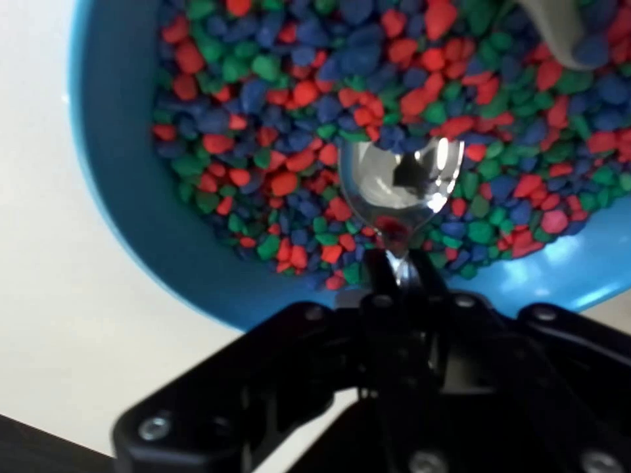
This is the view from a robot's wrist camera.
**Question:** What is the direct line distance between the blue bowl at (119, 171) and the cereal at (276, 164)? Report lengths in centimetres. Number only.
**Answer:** 5

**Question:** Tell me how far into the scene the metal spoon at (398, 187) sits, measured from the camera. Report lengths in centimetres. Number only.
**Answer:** 16

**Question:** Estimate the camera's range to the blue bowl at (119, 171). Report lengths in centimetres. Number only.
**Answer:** 11

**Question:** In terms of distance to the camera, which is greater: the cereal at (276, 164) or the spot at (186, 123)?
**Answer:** cereal at (276, 164)

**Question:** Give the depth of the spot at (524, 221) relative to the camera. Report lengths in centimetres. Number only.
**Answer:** 17

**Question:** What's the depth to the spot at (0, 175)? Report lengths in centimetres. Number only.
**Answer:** 19

